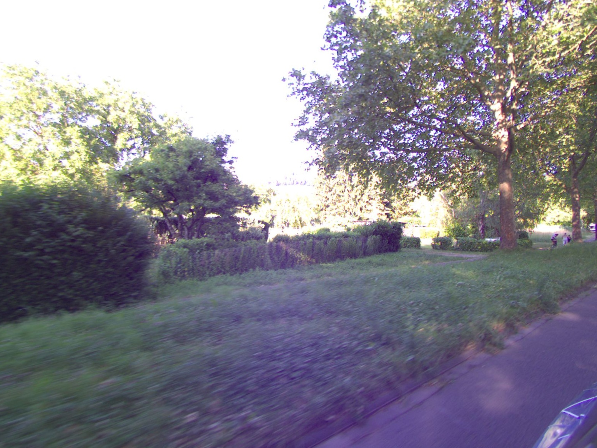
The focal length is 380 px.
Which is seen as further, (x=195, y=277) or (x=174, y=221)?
(x=174, y=221)

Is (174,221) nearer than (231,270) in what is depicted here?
No

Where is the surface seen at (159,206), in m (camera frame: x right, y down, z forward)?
(-7.76, -0.93, 20.73)

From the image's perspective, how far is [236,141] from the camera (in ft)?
62.6

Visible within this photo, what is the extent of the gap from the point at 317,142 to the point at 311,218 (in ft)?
134

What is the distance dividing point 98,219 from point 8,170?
31.9 metres

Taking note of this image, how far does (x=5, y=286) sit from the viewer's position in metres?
7.66

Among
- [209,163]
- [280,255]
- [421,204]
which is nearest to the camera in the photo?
[209,163]

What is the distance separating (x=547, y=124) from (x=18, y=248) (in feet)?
84.4

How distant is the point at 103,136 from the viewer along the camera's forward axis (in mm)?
35026

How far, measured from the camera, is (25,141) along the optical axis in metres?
33.2

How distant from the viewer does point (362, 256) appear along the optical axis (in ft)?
83.2

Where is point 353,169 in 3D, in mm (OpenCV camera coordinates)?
(3093, -2969, 22072)

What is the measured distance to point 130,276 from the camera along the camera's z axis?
9641mm

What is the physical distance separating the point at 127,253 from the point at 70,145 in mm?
27895

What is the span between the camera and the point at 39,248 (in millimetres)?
7990

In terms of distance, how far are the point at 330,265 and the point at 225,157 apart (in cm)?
808

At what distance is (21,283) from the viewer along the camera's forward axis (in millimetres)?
7888

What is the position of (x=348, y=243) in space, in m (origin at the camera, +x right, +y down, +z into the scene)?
(3.16, 1.22, 24.80)

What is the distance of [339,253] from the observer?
24.2 metres

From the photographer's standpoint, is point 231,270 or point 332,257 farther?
point 332,257

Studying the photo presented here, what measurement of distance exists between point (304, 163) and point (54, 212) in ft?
42.1

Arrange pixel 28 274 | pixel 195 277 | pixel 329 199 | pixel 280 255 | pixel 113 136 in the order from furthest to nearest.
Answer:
pixel 329 199 > pixel 113 136 > pixel 280 255 > pixel 195 277 > pixel 28 274
